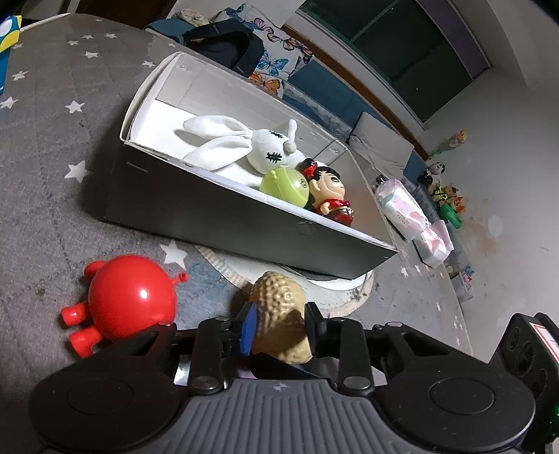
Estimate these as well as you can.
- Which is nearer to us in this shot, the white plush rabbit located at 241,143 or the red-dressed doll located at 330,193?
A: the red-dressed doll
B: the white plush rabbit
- B
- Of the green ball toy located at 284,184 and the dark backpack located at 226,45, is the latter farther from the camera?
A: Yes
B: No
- A
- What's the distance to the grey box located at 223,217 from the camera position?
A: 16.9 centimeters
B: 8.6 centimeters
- A
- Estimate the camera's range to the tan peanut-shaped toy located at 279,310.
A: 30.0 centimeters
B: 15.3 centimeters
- B
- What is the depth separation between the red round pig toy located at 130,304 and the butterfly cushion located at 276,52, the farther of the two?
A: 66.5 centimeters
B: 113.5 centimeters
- B
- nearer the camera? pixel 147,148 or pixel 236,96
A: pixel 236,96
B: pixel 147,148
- B
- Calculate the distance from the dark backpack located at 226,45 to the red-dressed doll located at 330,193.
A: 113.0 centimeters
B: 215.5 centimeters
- A
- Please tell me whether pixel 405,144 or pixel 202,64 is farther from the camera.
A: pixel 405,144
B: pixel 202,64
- A
